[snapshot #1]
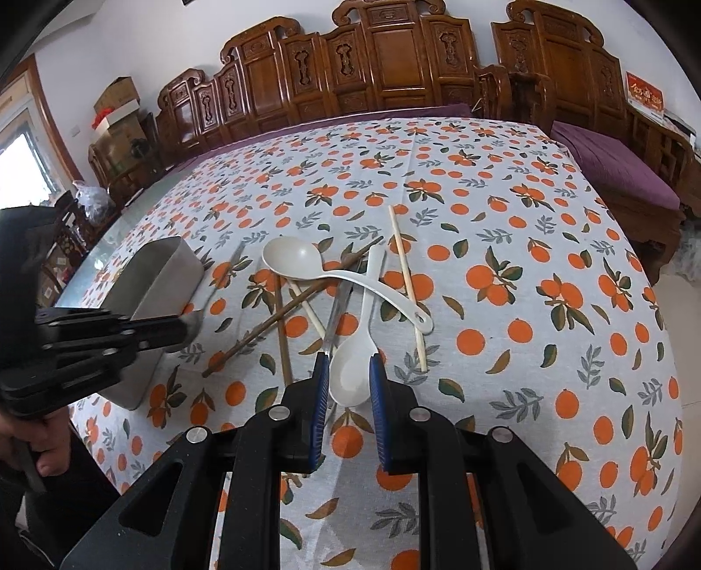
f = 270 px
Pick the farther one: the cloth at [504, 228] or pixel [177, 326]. The cloth at [504, 228].
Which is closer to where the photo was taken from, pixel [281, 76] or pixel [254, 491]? Pixel [254, 491].
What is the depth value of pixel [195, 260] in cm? 28.4cm.
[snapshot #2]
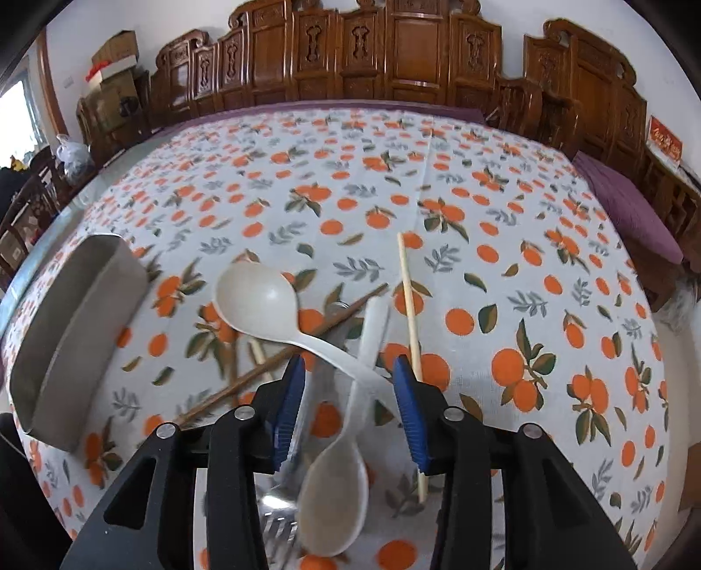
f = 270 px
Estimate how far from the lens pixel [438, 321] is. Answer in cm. 17.2cm.
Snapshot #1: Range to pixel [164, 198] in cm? 61.4cm.
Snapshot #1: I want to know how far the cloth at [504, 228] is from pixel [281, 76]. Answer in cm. 140.5cm.
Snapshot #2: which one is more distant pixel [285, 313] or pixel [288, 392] Pixel [285, 313].
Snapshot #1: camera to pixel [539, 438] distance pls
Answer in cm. 12.1cm.
